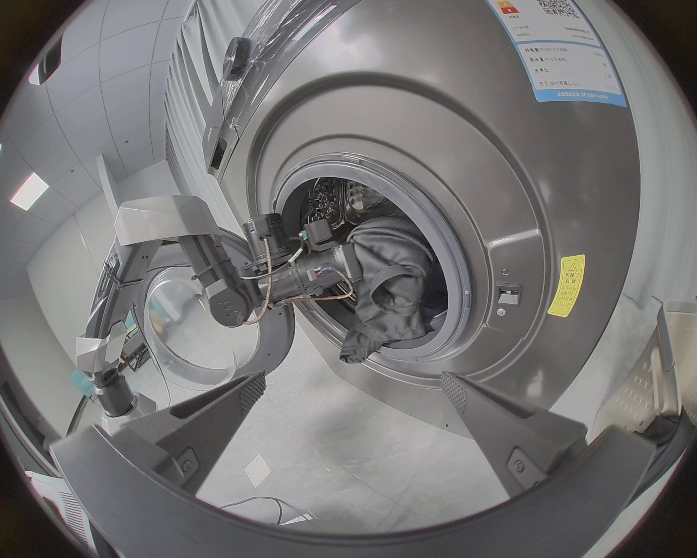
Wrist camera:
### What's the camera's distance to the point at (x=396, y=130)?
11.6 cm

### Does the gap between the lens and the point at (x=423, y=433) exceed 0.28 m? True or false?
true

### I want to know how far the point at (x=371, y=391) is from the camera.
51.8 cm

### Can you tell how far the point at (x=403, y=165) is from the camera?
13.3 cm

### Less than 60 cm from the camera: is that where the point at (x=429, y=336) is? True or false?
true

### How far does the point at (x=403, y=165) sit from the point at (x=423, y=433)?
58.7 cm

